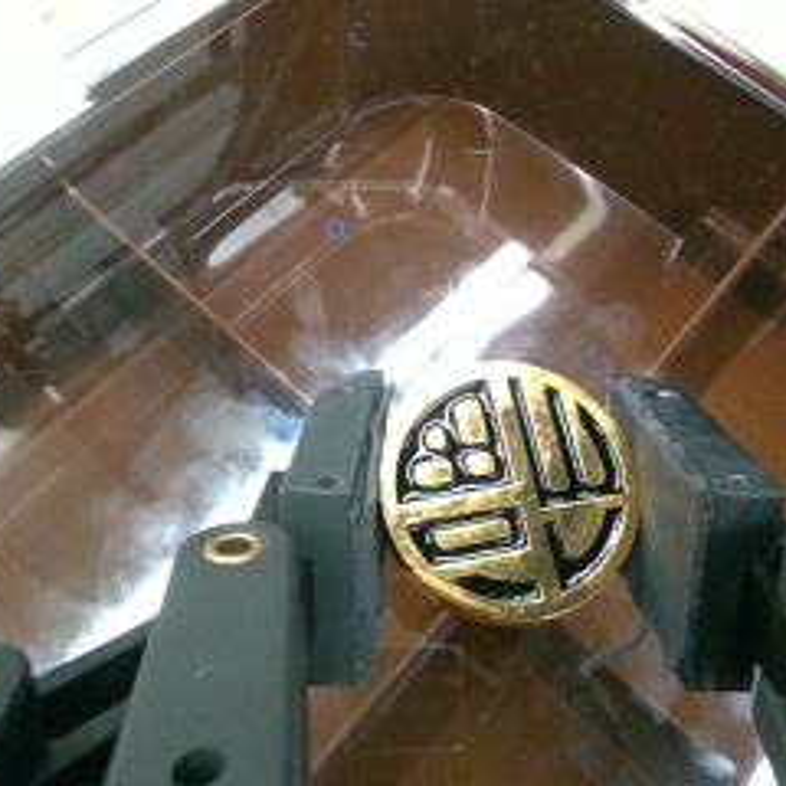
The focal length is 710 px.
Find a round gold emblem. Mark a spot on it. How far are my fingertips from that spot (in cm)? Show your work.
Where the fingertips would meet: at (496, 440), depth ≈ 11.4 cm
Round gold emblem: at (509, 476), depth ≈ 9.1 cm
Forward = object depth − fingertip depth = 9.1 − 11.4 = -2.3 cm
Right of the fingertips ≈ 0.0 cm
Down from the fingertips ≈ 0.3 cm
Total distance = √(forward² + right² + down²) = √((-2.3)² + 0.0² + 0.3²) = 2.3 cm
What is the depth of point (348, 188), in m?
0.211
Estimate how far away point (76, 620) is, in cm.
16.3
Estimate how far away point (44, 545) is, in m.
0.169
